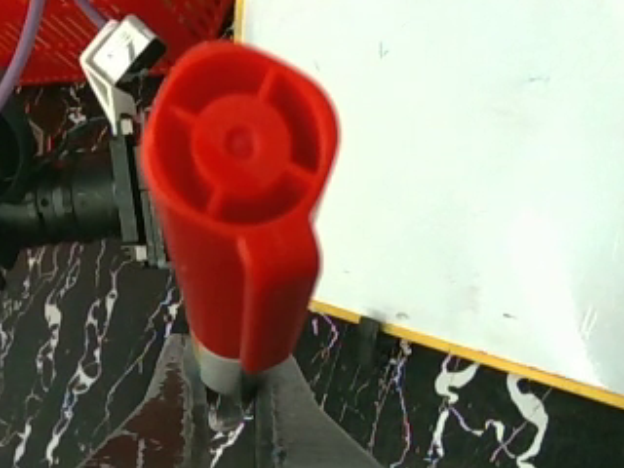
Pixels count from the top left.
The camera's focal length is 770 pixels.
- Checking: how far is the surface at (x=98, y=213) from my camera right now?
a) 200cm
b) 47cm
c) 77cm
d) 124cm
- b
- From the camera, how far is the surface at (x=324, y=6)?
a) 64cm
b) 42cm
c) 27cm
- b
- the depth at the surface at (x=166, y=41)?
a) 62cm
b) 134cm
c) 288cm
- a
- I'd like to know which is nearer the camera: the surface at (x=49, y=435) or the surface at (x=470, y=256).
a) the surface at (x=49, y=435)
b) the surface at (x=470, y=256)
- b
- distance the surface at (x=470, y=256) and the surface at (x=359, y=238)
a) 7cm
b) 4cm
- a
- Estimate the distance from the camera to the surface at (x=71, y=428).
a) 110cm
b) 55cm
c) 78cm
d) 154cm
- b
